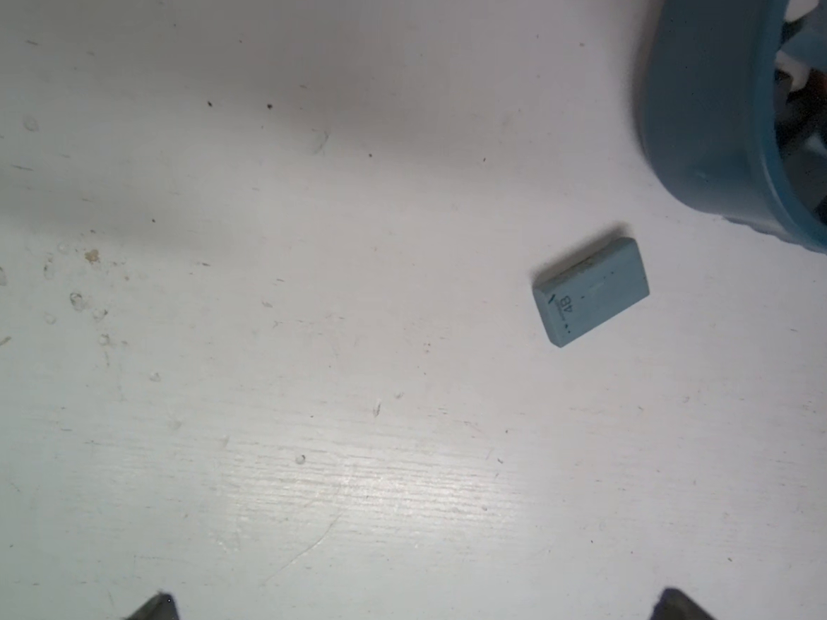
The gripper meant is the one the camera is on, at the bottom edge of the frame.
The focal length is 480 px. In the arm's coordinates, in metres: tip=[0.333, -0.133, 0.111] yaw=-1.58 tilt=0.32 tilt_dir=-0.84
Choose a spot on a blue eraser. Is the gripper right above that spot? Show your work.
Blue eraser: at (604, 284)
Going straight down, the gripper lands at: (359, 415)
Gap right in the picture ≈ 0.099 m
Gap up in the picture ≈ 0.048 m
Picture right, in the arm's axes = (cos(yaw), sin(yaw)) = (cos(-1.58), sin(-1.58)) = (-0.009, -1.000)
Picture up, in the arm's axes = (-sin(yaw), cos(yaw)) = (1.000, -0.009)
Move = gap right × picture right + gap up × picture up = 0.099 × (-0.009, -1.000) + 0.048 × (1.000, -0.009) = (0.047, -0.099) m
Target = tip + move = (0.333, -0.133) + (0.047, -0.099) = (0.380, -0.232) m
Distance to move = √(0.047² + (-0.099)²) = 0.110 m
Lined up (within 0.02 m)? 0.110 ≥ 0.02, so no
